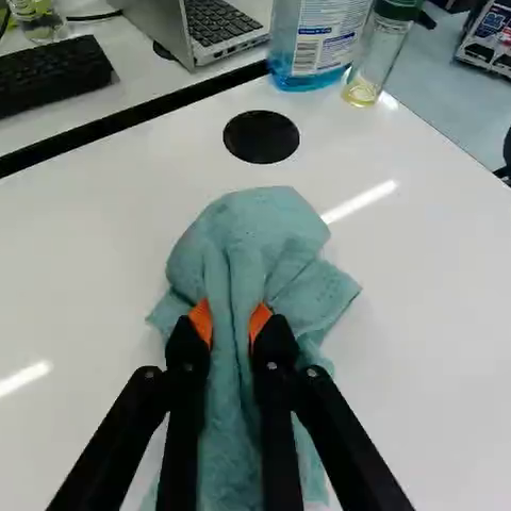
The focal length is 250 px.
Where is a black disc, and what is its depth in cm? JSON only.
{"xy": [258, 135], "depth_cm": 30.1}
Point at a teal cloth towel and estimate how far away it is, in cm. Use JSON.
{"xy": [250, 249], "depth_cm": 14.8}
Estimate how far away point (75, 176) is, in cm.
27.7
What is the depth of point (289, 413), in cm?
10.4
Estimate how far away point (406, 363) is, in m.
0.197
